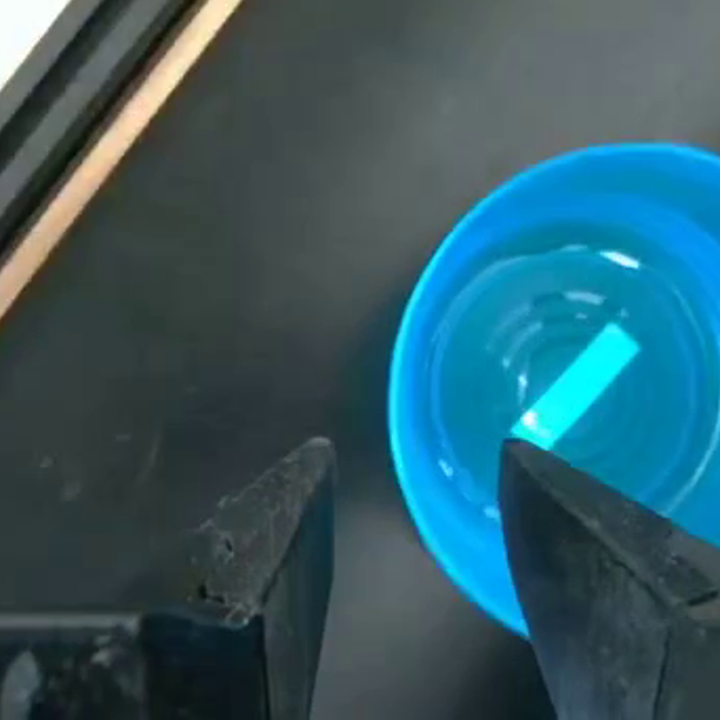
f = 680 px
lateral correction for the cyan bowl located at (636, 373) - Right by 69 millimeters.
